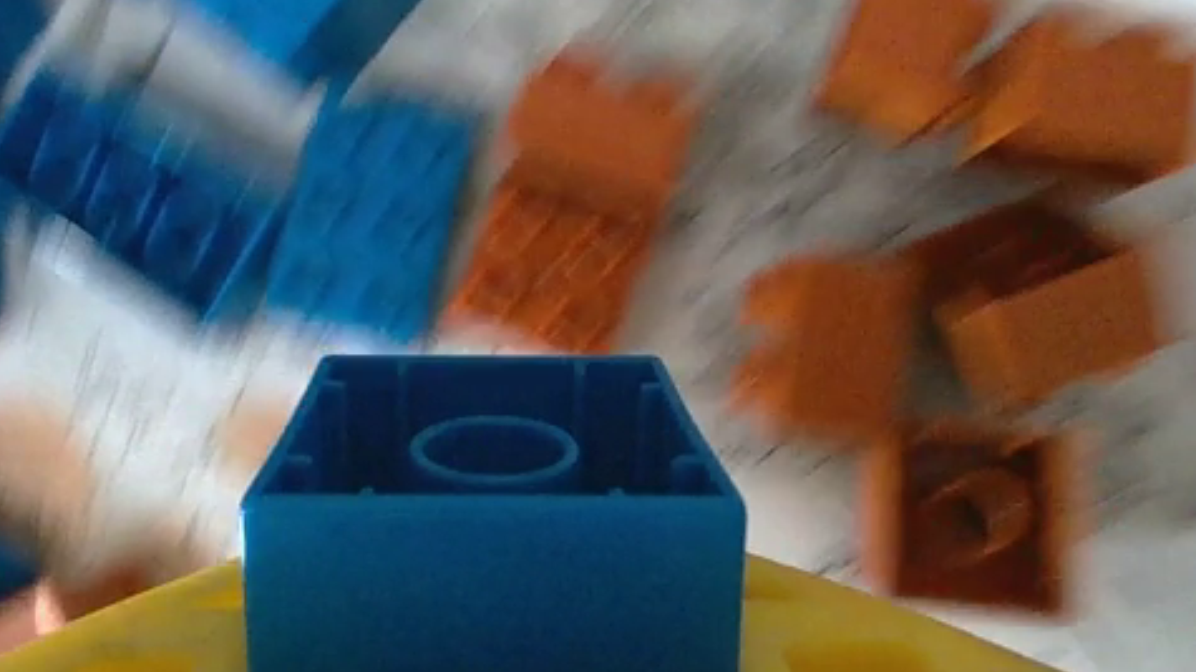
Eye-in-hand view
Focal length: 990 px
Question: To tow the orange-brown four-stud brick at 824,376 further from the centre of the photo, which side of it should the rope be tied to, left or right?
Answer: right

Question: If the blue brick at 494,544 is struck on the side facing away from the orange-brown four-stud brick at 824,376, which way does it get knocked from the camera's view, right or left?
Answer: right

